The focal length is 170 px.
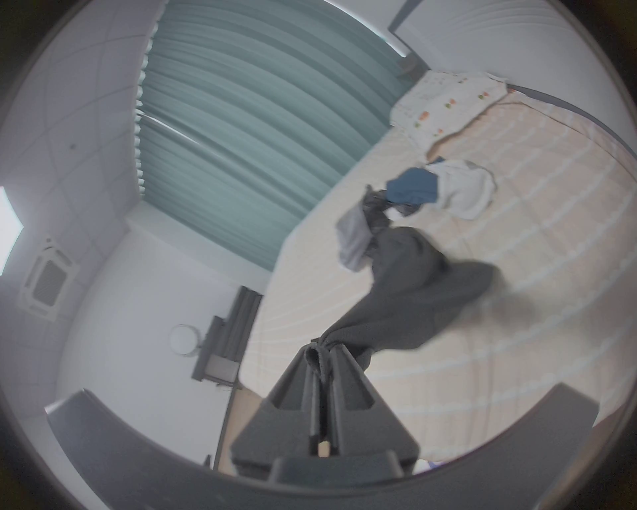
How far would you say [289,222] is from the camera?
2.14 meters

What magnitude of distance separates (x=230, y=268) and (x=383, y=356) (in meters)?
2.94

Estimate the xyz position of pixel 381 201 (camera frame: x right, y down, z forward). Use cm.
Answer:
(20.7, -17.5, 52.8)

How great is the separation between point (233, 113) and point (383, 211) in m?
1.64

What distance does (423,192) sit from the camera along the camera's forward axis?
0.38 metres

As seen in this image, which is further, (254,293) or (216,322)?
(254,293)

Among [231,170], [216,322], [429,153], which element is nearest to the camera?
[429,153]

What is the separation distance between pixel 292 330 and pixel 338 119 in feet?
5.08

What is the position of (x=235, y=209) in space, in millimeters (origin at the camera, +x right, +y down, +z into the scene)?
(-1084, -604, 2085)

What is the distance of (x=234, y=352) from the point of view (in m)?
2.23

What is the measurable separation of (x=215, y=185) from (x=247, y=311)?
6.478 ft

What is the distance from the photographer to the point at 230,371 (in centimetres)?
229.1

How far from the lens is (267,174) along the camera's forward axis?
5.454ft

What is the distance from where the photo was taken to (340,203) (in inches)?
41.07

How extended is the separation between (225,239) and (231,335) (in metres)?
1.53

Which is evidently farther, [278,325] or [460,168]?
[278,325]

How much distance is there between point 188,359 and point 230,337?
2.676 ft

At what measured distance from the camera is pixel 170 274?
7.602ft

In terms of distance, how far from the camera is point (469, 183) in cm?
27.2

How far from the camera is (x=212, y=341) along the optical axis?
2.12 m

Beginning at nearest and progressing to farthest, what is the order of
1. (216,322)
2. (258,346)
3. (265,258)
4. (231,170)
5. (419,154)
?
(419,154) → (258,346) → (231,170) → (216,322) → (265,258)

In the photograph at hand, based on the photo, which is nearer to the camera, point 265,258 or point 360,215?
point 360,215

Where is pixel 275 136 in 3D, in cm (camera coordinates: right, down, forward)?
(-38.5, -107.6, 134.9)
